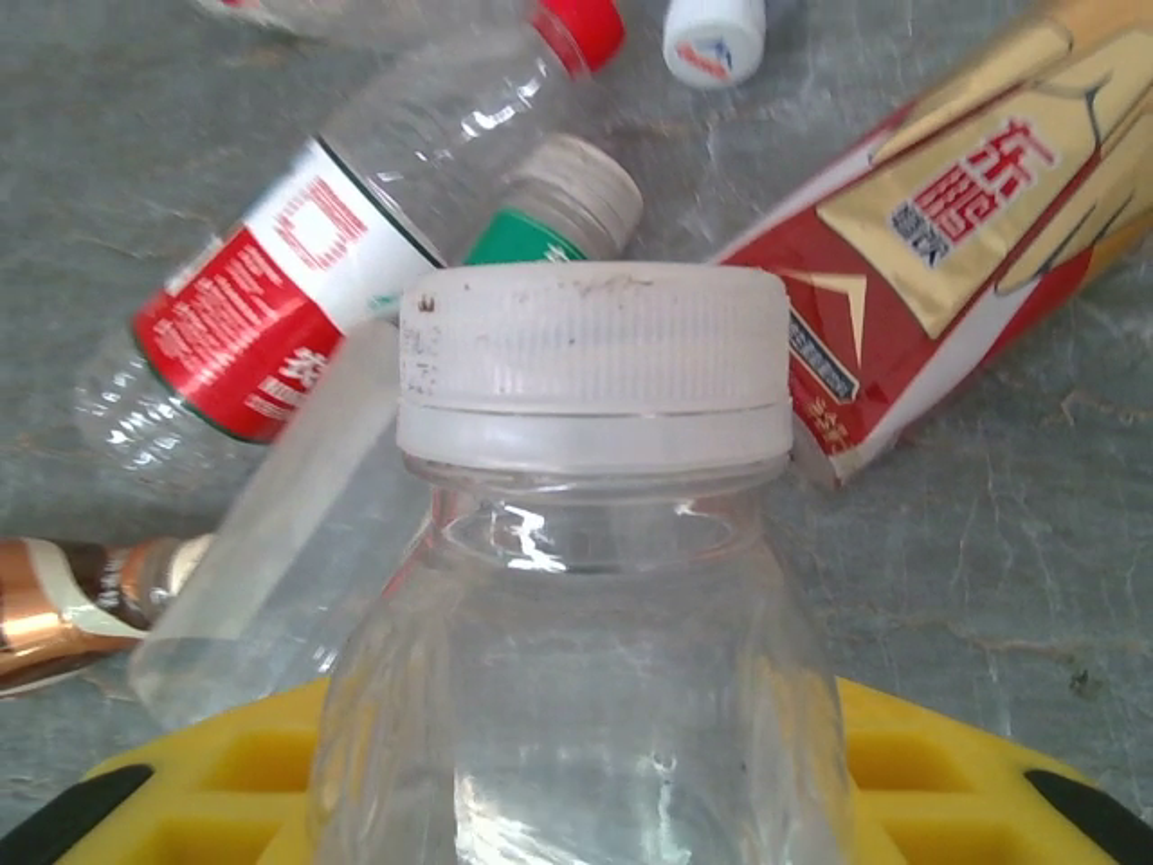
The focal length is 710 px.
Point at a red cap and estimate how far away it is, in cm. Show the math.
Location: (582, 31)
Edge pixels: (543, 36), (624, 36)
Size in the image = 624 - 543 = 81 px
Actual size ≈ 2.8 cm
Distance from the camera = focal length × actual size / size in the image = 710 × 2.8 / 81 = 24.5 cm
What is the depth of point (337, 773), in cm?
6.2
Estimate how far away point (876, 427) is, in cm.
16.1
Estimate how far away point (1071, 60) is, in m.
0.157
